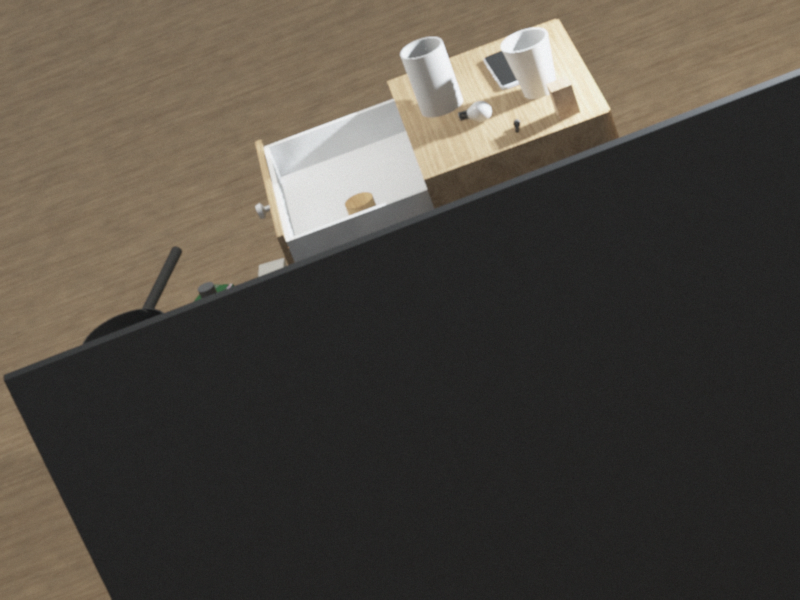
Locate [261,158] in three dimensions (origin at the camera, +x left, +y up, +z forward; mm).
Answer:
(243, 248, 4161)

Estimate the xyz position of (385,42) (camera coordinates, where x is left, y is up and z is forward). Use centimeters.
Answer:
(4.3, 76.6, 706.1)

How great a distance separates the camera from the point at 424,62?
13.091 feet

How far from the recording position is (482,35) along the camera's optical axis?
6.88 meters

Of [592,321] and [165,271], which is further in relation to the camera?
[165,271]

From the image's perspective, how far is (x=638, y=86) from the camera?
6283 mm

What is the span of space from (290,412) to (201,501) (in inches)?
8.28

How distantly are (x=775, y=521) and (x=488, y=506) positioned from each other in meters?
0.51

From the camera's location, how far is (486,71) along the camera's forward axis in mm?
4132

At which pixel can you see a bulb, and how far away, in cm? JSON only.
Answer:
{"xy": [476, 112], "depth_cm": 395.1}

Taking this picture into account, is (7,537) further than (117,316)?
Yes

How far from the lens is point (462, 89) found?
410.2 cm

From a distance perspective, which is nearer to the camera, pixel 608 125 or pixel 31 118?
pixel 608 125

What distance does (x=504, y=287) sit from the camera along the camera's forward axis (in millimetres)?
3737

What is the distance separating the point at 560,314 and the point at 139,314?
1010 millimetres

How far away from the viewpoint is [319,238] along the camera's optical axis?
3.90 metres

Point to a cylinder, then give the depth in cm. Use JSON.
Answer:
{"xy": [359, 203], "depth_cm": 401.1}

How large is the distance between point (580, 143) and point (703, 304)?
0.33m

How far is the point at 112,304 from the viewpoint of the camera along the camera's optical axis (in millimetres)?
6205
